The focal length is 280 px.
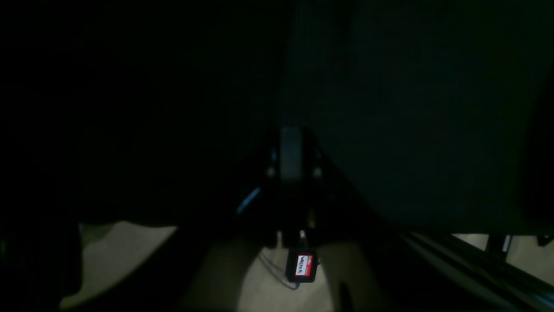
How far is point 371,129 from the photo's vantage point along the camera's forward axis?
17.4 centimetres

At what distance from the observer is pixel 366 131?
0.173 m

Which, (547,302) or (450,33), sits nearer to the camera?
(450,33)

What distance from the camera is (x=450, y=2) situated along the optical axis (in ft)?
0.564

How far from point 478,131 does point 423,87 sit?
5.6cm

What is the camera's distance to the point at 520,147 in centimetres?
20.0

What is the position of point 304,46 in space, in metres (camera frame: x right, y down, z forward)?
(0.016, -0.061, 0.158)

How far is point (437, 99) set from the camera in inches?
7.08

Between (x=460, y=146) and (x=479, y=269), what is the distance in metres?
0.231

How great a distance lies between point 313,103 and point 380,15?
0.065 meters

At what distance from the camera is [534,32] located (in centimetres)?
18.9

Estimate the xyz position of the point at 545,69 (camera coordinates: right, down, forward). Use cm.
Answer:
(19.5, -6.3, 19.5)

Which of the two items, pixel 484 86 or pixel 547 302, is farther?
pixel 547 302

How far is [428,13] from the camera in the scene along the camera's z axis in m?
0.170

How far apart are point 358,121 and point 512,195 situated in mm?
144

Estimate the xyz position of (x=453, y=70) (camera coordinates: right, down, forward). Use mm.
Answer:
(115, -55, 179)

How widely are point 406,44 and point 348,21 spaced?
0.132ft

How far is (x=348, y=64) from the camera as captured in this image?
16.4 cm

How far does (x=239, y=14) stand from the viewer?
14.8 cm

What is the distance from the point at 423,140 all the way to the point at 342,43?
8.3 centimetres
